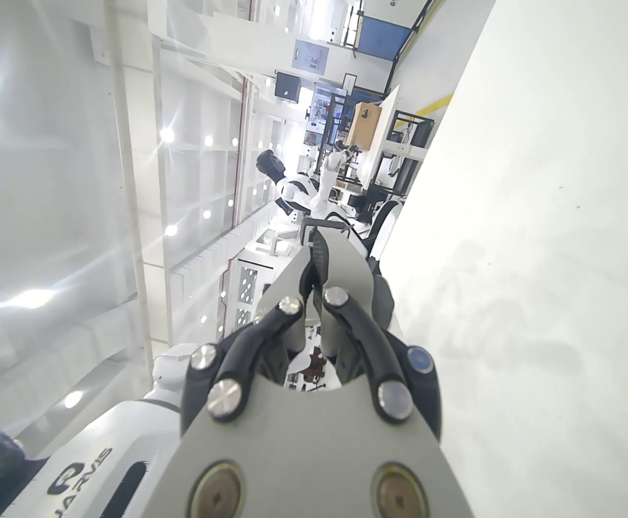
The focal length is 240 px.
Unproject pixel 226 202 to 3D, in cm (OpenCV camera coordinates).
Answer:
(-216.5, -108.7, 525.1)

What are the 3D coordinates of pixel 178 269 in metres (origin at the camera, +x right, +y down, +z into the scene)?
(-2.566, 0.382, 4.034)

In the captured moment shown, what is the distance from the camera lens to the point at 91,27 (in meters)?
2.322

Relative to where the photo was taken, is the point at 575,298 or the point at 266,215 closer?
the point at 575,298

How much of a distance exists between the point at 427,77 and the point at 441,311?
287.0 cm

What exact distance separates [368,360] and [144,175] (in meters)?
3.879

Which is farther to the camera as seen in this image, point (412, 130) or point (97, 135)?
point (97, 135)

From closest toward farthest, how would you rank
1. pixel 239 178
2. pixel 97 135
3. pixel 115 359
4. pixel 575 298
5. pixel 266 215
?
pixel 575 298 → pixel 97 135 → pixel 115 359 → pixel 239 178 → pixel 266 215

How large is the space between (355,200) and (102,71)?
3382 millimetres

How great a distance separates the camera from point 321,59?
3798mm

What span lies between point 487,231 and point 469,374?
16.7cm

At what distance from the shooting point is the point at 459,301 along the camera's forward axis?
0.286m

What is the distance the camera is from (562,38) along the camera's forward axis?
23.0 centimetres

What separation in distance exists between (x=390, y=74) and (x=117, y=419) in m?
4.999

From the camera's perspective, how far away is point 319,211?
1.557 m

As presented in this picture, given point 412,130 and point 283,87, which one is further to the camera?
point 283,87

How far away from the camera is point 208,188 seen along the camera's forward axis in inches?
176.60

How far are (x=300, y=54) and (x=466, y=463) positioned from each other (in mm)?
5065

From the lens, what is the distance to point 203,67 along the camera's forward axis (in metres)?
3.803

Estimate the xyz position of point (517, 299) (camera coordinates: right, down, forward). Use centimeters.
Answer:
(19.0, 4.9, 21.1)

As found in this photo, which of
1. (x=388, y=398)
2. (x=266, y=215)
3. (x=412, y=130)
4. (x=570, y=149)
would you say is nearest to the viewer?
(x=388, y=398)

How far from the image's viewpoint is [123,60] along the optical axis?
99.66 inches

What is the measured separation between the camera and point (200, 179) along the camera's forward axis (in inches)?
166.42
